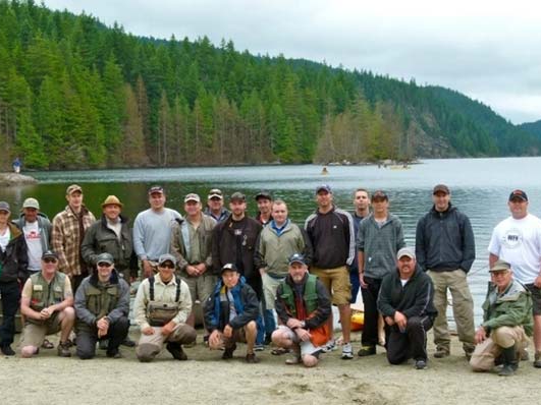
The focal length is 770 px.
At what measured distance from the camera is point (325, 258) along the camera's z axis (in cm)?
978

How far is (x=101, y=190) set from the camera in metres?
59.0

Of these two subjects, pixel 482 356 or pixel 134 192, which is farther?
pixel 134 192

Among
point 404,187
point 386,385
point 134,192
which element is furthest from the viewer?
point 404,187

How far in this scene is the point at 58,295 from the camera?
9.68 metres

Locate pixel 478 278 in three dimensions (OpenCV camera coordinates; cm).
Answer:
(562, 205, 2090)

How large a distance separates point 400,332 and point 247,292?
6.29ft

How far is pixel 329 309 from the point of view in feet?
30.7

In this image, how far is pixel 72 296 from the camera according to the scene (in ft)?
32.1

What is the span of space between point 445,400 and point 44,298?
509 centimetres

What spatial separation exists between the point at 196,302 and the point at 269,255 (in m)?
1.76

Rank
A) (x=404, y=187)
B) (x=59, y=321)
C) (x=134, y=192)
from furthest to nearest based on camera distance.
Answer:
(x=404, y=187), (x=134, y=192), (x=59, y=321)

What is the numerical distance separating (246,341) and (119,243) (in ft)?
7.05

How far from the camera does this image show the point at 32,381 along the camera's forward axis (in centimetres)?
821

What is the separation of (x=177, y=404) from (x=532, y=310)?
4.26 m

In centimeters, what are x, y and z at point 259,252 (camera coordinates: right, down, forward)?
(-14, 65, 991)

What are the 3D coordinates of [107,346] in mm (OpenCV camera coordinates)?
(-2122, 1877, 9958)

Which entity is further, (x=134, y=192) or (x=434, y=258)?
(x=134, y=192)

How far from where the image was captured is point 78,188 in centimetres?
1024

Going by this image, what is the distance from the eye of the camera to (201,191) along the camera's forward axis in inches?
2281

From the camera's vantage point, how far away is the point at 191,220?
10332 millimetres

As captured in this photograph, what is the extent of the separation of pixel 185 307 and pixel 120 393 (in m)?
1.98

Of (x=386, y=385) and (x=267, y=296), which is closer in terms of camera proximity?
(x=386, y=385)
